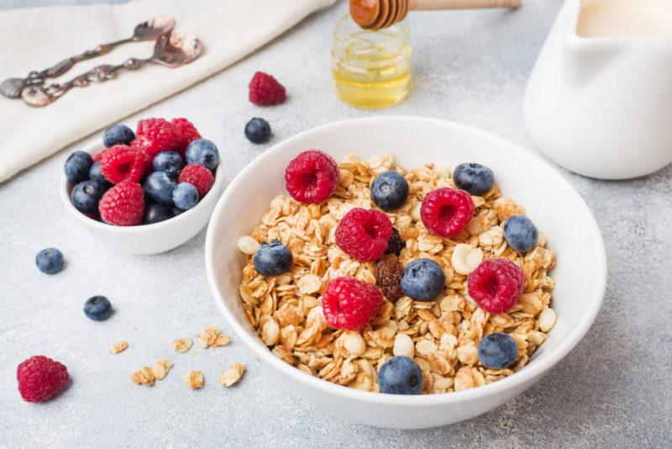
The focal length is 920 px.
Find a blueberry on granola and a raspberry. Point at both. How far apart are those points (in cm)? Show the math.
Blueberry on granola: pixel (497, 351), depth ≈ 32.4 cm
Raspberry: pixel (350, 303), depth ≈ 32.9 cm
Gap in the image plane ≈ 5.4 cm
Depth gap = 32.9 − 32.4 = 0.5 cm
Straight-line distance = √(gap in the image plane² + depth gap²) = √(5.4² + 0.5²) = 5.4 cm
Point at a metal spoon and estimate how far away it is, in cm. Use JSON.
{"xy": [162, 55], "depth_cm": 51.6}
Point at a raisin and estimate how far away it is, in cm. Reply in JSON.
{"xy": [390, 277], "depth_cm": 35.1}
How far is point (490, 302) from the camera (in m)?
0.335
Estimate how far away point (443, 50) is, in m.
0.524
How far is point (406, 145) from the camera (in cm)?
39.4
